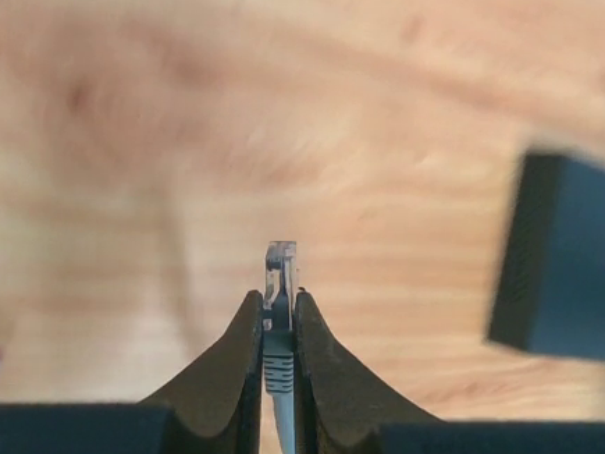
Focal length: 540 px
How do the spot at column 445, row 35 and the spot at column 110, row 364 compare, which is closer to the camera?

the spot at column 110, row 364

Nearer to camera: the spot at column 516, row 141, or the spot at column 3, row 68?

the spot at column 3, row 68

farther from camera: the spot at column 217, row 67 than the spot at column 28, row 255?

yes

need distance the spot at column 3, row 68 to the spot at column 81, row 7
(Unit: centimeters)

3.2 cm

I'd like the distance from the camera to the spot at column 81, row 7. (Unit: centimeters)

17.2 cm

For the log: distance between the spot at column 28, row 255 and the spot at column 110, row 364 (centimeters)?

4.7 cm

